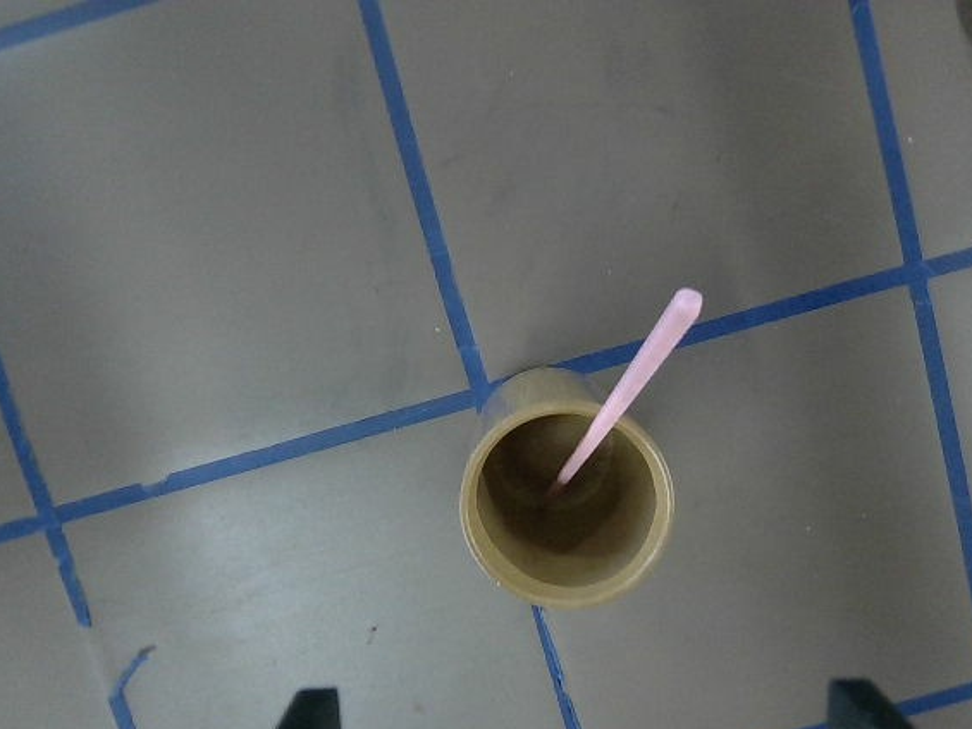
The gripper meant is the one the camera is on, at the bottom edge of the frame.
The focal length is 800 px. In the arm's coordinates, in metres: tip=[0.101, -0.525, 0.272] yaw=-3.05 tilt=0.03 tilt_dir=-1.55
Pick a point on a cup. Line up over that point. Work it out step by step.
Cup: pixel (578, 545)
Going straight down, the gripper lands at: (543, 484)
Offset right in the image ≈ 0.014 m
Offset up in the image ≈ -0.019 m
Image right, in the arm's axes = (cos(yaw), sin(yaw)) = (cos(-3.05), sin(-3.05)) = (-0.996, -0.091)
Image up, in the arm's axes = (-sin(yaw), cos(yaw)) = (0.091, -0.996)
Move = offset right × image right + offset up × image up = 0.014 × (-0.996, -0.091) + (-0.019) × (0.091, -0.996) = (-0.016, 0.018) m
New position = tip + move = (0.101, -0.525) + (-0.016, 0.018) = (0.085, -0.507) m
Distance to move = √((-0.016)² + 0.018²) = 0.024 m
Lined up before the move (within 0.02 m)? 0.024 ≥ 0.02, so no
